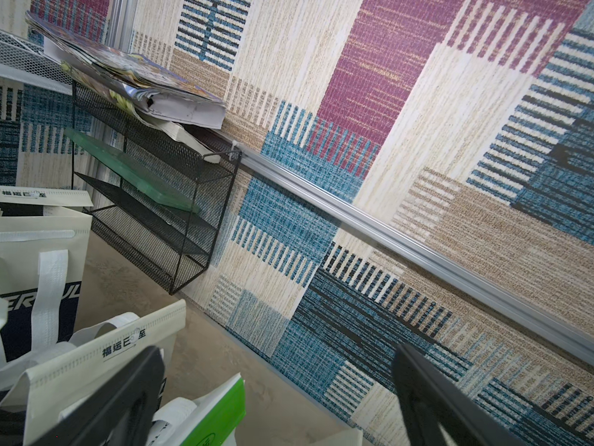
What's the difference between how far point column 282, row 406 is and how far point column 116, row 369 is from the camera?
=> 0.323 metres
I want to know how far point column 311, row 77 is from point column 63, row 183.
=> 0.667 metres
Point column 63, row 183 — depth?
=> 0.602 metres
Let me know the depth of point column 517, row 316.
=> 0.419 metres
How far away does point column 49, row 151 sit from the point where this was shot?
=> 0.544 metres
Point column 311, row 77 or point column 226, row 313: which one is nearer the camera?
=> Point column 311, row 77
